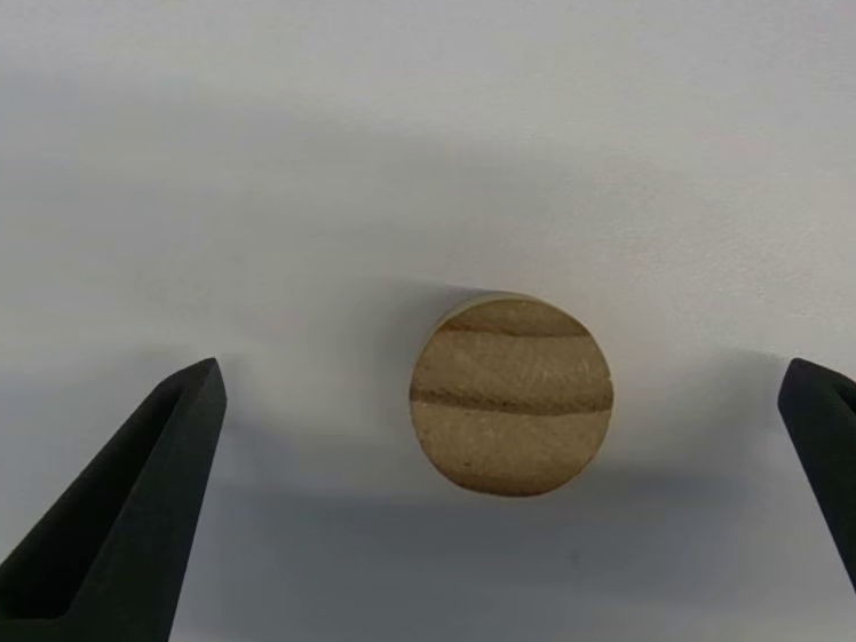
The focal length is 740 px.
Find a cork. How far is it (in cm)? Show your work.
Location: (514, 382)
Edges: (414, 372), (609, 420)
Apparent size = √((609 − 414)² + (420 − 372)²) = 201 px
Physical size ≈ 3.1 cm
Depth = focal length × physical size / apparent size = 740 × 3.1 / 201 = 11.4 cm
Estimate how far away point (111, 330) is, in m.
0.137
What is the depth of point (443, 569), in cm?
14.6
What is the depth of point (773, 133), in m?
0.124
